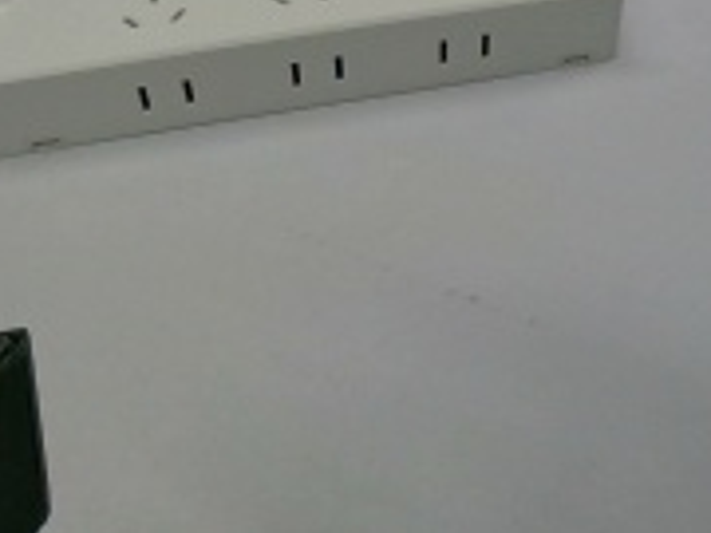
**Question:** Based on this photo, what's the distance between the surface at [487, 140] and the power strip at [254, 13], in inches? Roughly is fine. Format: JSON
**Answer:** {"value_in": 3}

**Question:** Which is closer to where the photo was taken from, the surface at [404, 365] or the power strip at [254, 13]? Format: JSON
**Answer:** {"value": "surface at [404, 365]"}

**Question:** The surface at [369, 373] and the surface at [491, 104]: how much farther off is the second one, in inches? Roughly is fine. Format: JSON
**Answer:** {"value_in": 3}

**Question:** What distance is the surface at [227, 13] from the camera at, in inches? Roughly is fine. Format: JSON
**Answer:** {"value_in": 10}

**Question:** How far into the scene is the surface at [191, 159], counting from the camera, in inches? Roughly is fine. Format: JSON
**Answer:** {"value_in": 10}

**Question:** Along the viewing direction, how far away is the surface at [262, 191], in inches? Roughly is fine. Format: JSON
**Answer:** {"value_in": 9}

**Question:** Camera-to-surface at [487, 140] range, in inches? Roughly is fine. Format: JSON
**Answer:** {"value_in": 10}

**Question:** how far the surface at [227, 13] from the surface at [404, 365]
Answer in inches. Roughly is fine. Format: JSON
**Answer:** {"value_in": 5}

